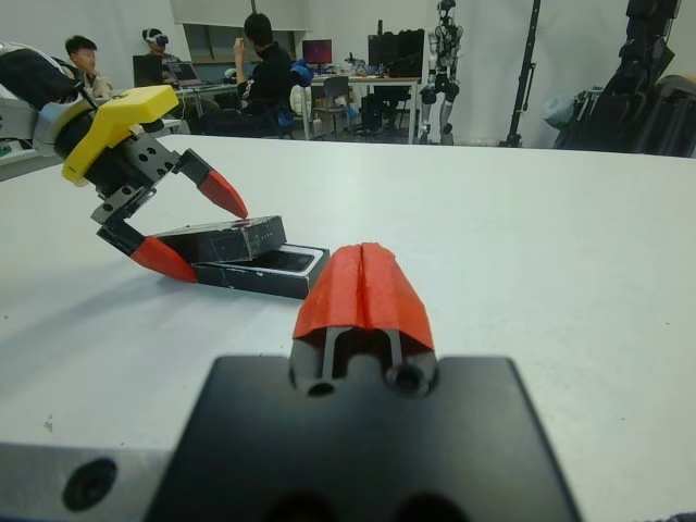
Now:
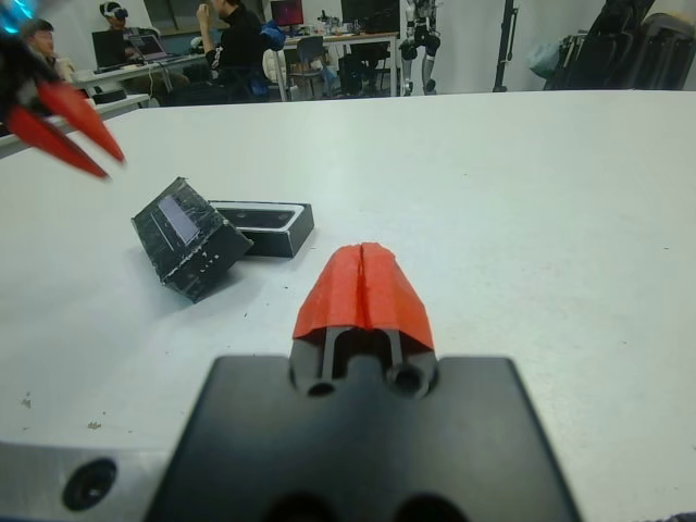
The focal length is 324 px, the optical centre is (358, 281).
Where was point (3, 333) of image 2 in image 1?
[28, 348]
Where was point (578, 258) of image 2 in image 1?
[581, 322]
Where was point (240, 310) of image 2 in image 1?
[255, 346]
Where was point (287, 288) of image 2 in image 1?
hidden
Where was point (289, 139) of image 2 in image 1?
[311, 178]
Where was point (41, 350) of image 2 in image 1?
[64, 369]
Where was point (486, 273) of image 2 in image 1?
[492, 330]
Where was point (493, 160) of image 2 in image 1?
[503, 215]
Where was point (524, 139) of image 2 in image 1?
[535, 197]
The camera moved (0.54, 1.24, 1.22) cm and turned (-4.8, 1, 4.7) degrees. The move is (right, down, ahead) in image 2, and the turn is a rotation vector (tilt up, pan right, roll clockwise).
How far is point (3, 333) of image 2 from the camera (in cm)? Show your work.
Same point in image 1: (28, 348)
Lens distortion: too large to triangulate
Depth ≈ 20.3 cm
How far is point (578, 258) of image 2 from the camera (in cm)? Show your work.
Same point in image 1: (581, 322)
Lens distortion: small
Corrected for the turn = (581, 322) rotated by (4.8, -1, -4.7) degrees = (573, 277)
Parallax in y = 277 - 258 = 19 px
Pixels from centre = 277 - 281 = -4 px
Depth = (focal length · move down - pixels from centre · move ahead) / parallax = (324 · 1.24 - (-4) · 1.22) / 19 = (401.76 - (-4.88)) / 19 = 406.64 / 19 = 21.4 cm
